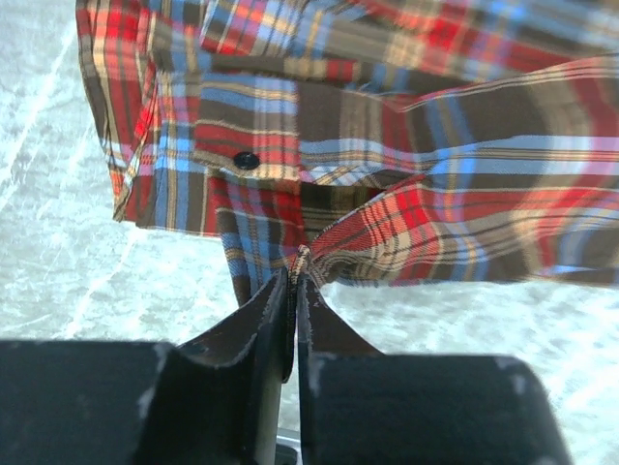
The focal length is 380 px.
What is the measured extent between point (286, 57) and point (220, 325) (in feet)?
0.594

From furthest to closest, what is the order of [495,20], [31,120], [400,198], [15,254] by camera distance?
1. [15,254]
2. [31,120]
3. [495,20]
4. [400,198]

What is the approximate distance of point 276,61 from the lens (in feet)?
0.725

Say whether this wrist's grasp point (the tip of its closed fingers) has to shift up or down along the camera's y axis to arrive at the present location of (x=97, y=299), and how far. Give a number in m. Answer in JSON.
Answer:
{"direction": "down", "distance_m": 0.038}

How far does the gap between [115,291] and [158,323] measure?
4.5cm

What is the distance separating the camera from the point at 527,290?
0.314 metres

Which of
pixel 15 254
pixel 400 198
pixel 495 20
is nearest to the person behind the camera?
pixel 400 198

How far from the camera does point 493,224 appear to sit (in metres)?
0.222

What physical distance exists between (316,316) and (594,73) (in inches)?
8.22

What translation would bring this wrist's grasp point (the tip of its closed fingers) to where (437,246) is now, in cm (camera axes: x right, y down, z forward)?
(8.1, -1.1, 6.9)

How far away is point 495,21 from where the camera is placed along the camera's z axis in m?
0.228

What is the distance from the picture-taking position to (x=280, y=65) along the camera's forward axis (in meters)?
0.221

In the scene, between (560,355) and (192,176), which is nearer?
(192,176)

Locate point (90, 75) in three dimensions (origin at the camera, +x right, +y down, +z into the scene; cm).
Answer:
(-13.2, -9.7, 22.7)

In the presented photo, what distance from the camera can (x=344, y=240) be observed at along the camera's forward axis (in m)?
0.196

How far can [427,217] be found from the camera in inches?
8.29

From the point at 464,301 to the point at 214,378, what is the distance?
314mm

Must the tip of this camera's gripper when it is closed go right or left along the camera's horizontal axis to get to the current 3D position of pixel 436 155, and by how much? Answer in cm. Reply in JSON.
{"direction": "right", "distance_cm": 7.6}

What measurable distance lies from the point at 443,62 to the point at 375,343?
229mm

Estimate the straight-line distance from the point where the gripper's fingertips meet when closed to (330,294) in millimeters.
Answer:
172

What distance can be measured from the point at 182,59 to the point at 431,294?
0.831 feet

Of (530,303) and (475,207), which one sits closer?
(475,207)

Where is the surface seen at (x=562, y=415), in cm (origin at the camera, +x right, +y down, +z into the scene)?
(24.7, 17.5, 36.4)

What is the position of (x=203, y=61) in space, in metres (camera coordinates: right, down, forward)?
(-0.061, -0.101, 0.219)

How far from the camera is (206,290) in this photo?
12.55 inches

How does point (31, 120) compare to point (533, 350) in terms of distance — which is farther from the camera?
point (533, 350)

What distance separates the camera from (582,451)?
382 mm
